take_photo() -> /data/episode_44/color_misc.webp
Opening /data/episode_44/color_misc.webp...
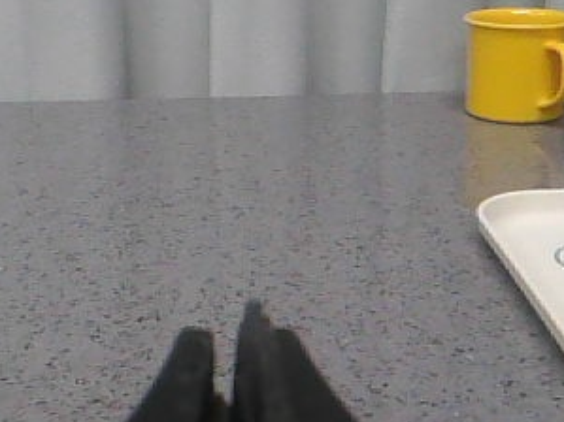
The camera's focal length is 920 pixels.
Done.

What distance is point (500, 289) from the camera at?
Approx. 38.6 centimetres
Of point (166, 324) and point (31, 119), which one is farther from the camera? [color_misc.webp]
Point (31, 119)
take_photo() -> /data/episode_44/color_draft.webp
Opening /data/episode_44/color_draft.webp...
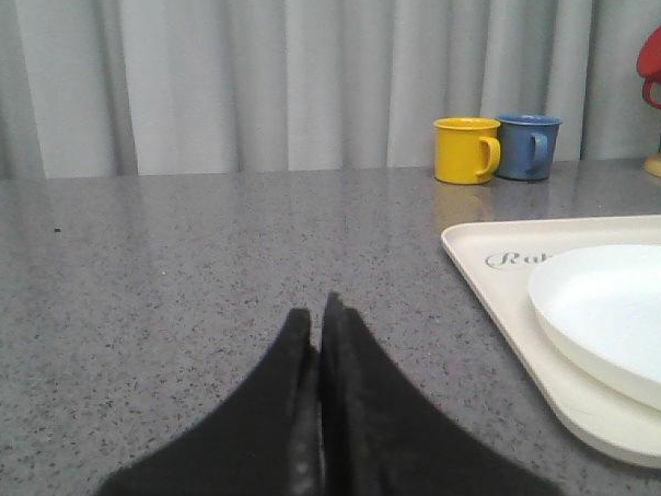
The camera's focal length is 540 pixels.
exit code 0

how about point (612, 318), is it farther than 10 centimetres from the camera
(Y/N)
Y
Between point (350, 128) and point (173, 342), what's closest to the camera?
Point (173, 342)
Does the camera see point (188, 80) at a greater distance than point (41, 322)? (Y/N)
Y
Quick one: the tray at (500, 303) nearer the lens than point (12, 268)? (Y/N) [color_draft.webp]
Y
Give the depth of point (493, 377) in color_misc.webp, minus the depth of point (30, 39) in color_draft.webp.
-30.7 centimetres
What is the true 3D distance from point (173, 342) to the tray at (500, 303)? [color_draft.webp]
Approx. 20.5 centimetres
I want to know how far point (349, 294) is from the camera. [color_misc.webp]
Approx. 38.3 centimetres
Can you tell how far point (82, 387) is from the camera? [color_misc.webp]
Approx. 31.6 centimetres
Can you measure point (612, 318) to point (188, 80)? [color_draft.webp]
Approx. 54.1 centimetres
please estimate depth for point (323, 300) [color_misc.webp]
Approx. 37.8 centimetres
